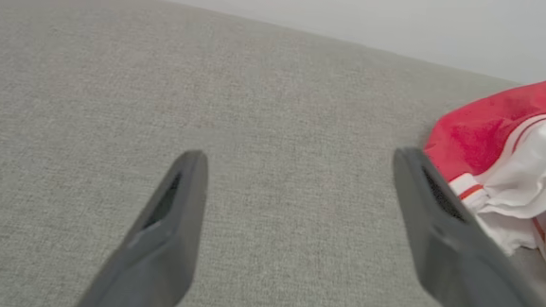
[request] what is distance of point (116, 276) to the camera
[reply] 7.8cm
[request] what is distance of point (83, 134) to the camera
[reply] 30.1cm
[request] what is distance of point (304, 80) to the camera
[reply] 40.1cm
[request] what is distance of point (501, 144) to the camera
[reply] 31.5cm
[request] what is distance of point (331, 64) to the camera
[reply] 44.0cm
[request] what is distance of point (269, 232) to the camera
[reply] 26.7cm
